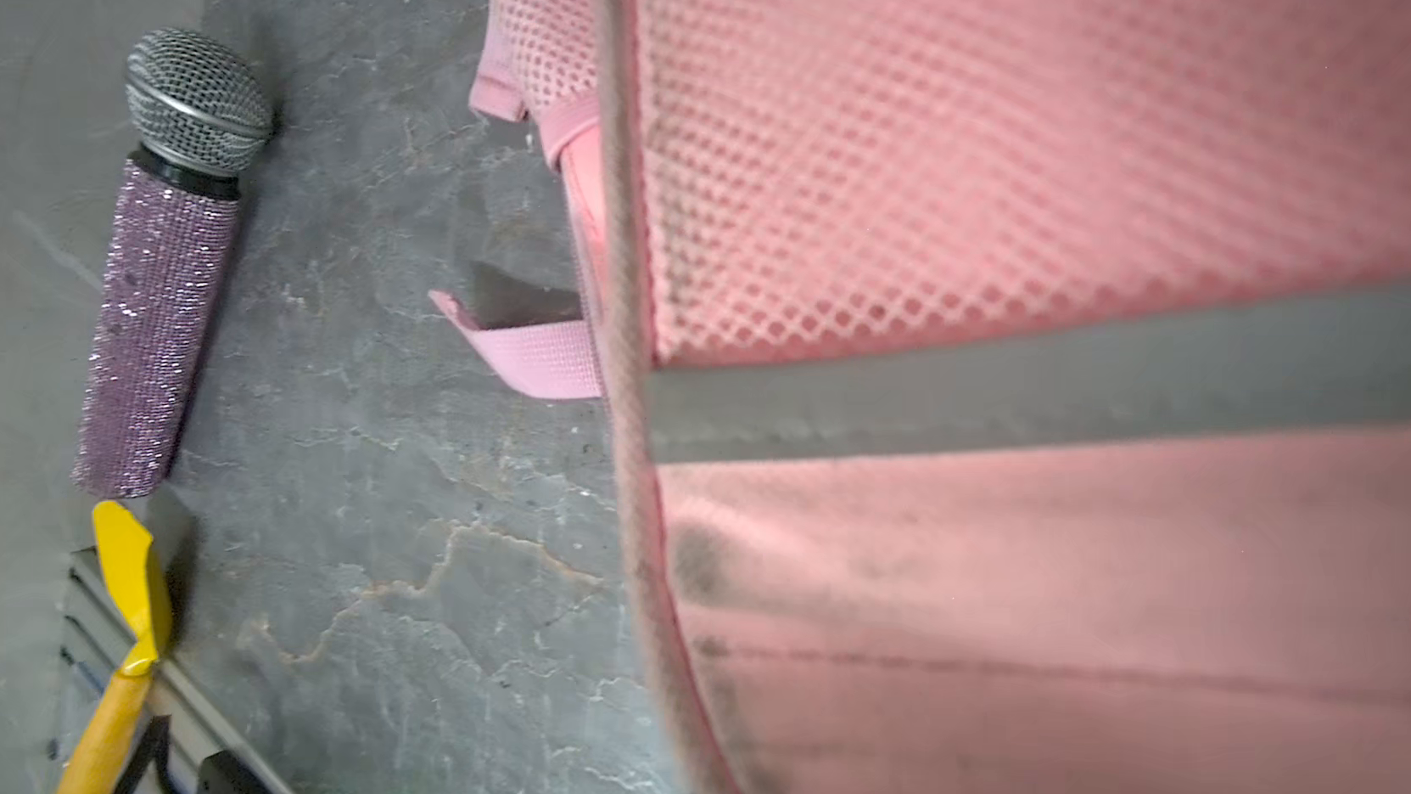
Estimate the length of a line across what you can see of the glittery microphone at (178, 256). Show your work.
Real size ≈ 24.1 cm
Opposite edges: (148, 492), (206, 38)
Apparent size = √((206 - 148)² + (492 - 38)²) = 458 px
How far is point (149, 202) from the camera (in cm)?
26.7
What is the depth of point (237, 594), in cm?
31.4
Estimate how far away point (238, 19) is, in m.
0.296
